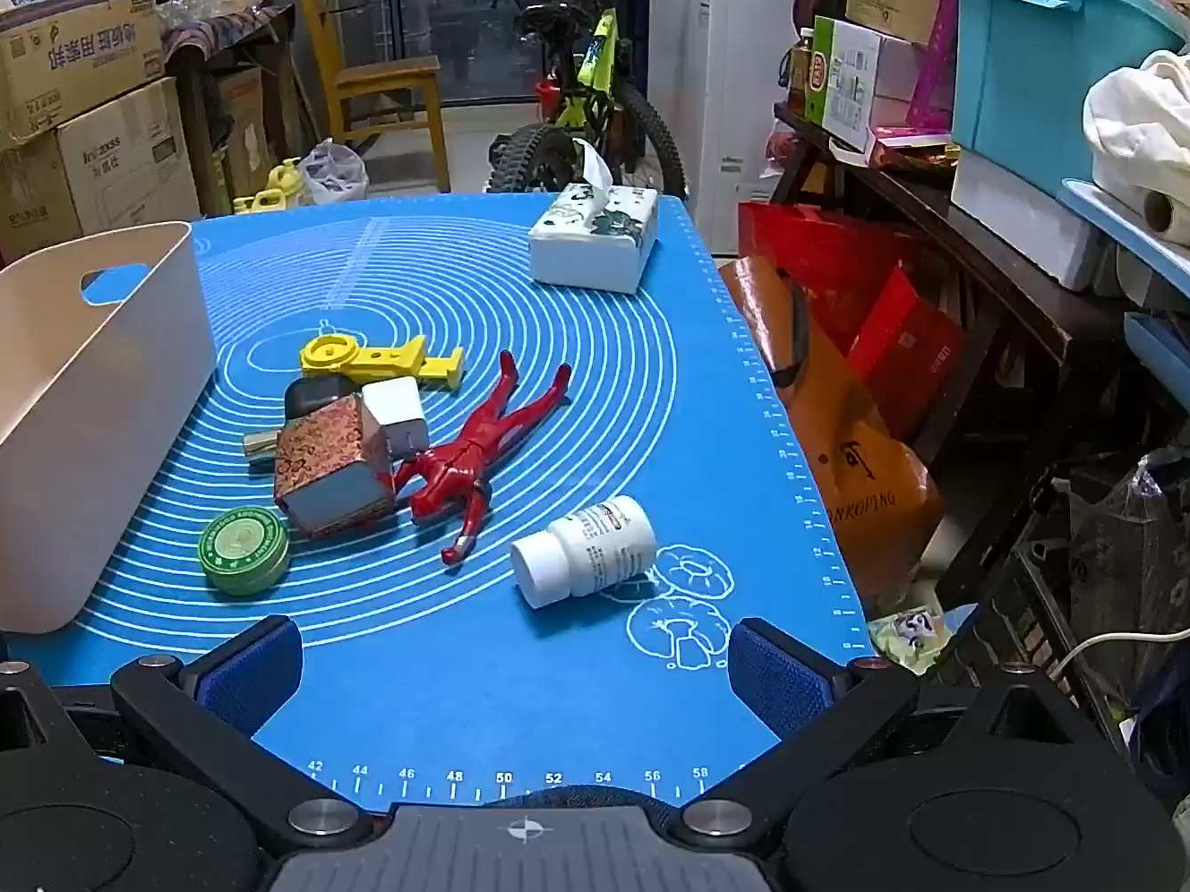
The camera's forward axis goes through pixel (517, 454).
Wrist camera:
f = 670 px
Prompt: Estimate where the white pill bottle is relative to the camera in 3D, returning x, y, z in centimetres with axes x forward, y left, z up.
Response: (29.1, -2.4, -3.4)

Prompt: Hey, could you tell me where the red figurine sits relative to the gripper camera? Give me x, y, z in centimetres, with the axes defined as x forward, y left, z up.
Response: (36.4, 2.6, 1.1)

